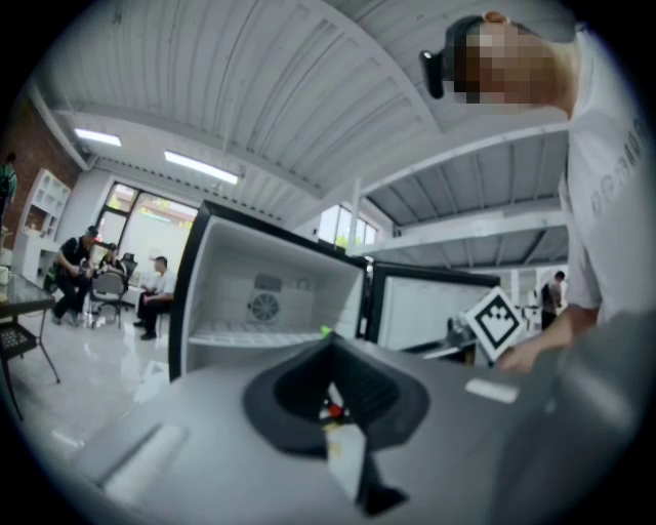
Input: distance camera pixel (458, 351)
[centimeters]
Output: 13.9 cm
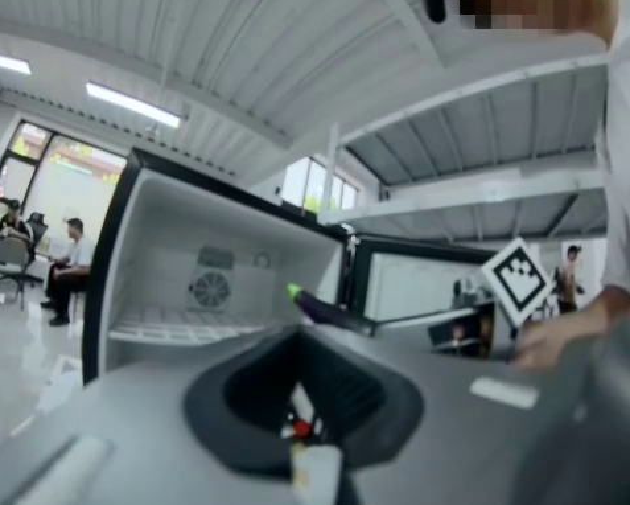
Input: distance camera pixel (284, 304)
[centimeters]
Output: 49.9 cm
